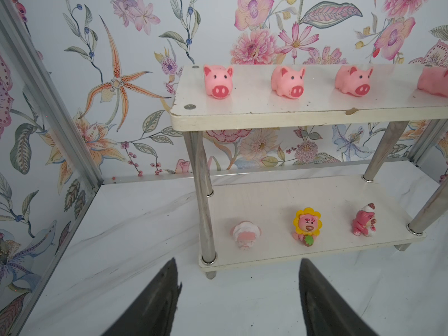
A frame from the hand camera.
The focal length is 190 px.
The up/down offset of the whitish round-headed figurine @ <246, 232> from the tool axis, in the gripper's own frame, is 18 cm down.
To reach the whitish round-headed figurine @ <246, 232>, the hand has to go right.
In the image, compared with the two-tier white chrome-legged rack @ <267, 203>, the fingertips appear lower.
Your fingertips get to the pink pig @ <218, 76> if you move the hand 2 cm to the left, 7 cm up and 15 cm forward.
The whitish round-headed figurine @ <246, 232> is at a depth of 35 cm.
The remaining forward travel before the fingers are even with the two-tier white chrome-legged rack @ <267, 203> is 31 cm.
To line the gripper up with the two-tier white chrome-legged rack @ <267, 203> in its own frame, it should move 7 cm to the right and 21 cm down.
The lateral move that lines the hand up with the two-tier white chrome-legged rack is 7 cm to the right.
